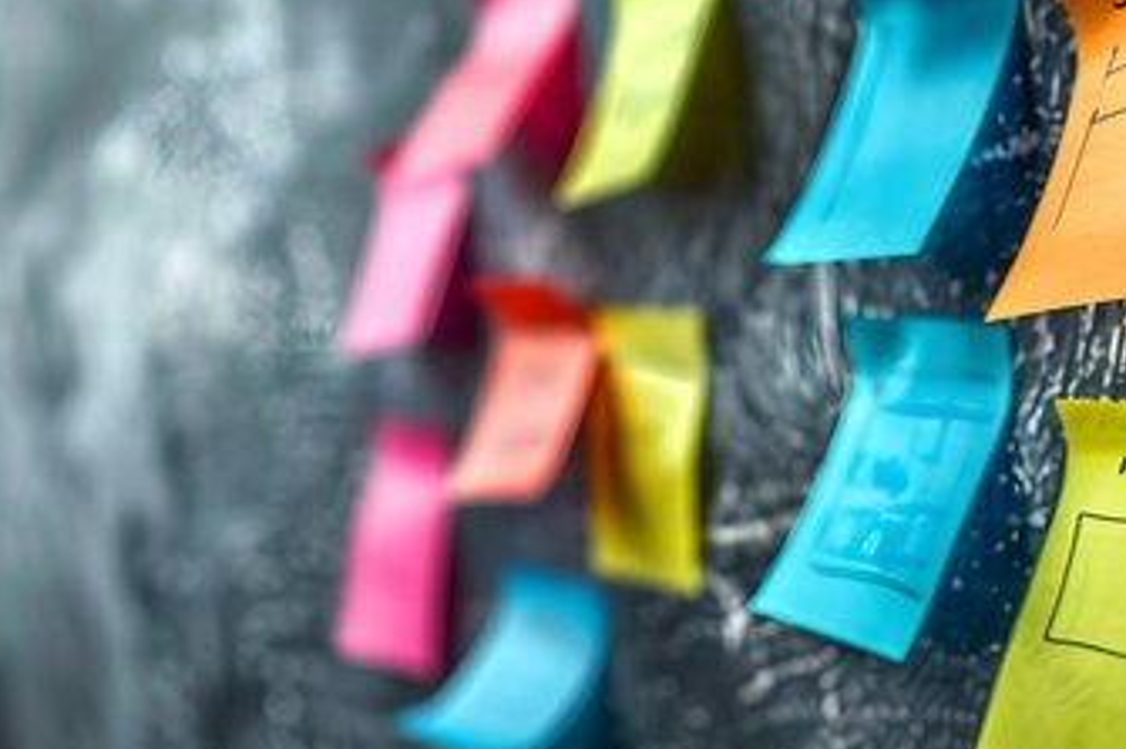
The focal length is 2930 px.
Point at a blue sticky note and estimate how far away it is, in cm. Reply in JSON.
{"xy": [892, 481], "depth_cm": 61.1}
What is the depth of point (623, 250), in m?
0.734
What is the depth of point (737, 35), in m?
0.683
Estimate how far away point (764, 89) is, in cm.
67.4
